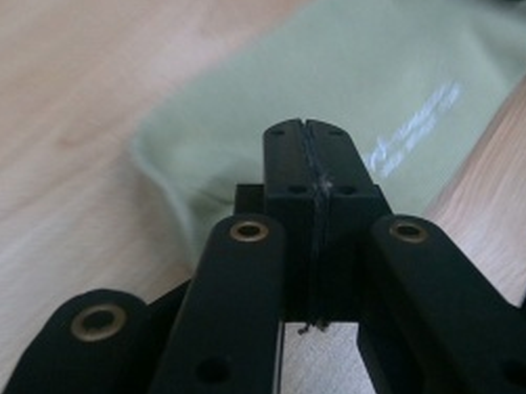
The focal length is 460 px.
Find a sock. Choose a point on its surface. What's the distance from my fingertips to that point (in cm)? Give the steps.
Where the fingertips would meet: at (298, 175), depth ≈ 11.4 cm
Sock: at (361, 91), depth ≈ 15.1 cm
Ahead = object depth - fingertip depth = 15.1 - 11.4 = 3.7 cm
Right of the fingertips ≈ 2.4 cm
Down from the fingertips ≈ -2.5 cm
Total distance = sqrt(ahead^2 + right^2 + down^2) = sqrt(3.7^2 + 2.4^2 + (-2.5)^2) = 5.1 cm
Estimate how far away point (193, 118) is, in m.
0.139
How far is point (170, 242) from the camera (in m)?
0.121
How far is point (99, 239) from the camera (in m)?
0.119
